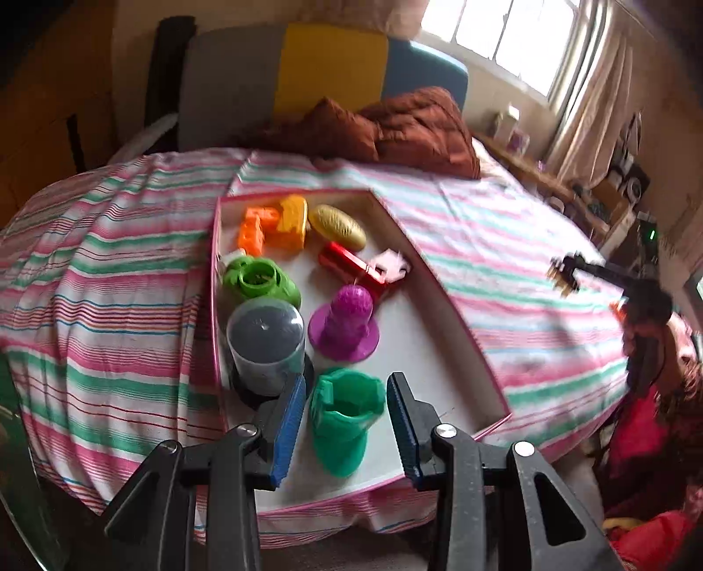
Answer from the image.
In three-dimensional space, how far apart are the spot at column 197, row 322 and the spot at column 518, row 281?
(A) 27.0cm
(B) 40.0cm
(B) 40.0cm
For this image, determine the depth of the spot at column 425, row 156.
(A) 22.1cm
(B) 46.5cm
(B) 46.5cm
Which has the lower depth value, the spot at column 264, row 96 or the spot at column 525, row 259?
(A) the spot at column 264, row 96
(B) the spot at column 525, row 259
(B) the spot at column 525, row 259
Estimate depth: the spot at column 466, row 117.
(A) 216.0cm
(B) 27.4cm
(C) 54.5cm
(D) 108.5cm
(D) 108.5cm
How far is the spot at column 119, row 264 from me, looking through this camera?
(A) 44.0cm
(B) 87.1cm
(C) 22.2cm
(C) 22.2cm
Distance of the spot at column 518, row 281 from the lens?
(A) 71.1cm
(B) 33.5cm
(B) 33.5cm
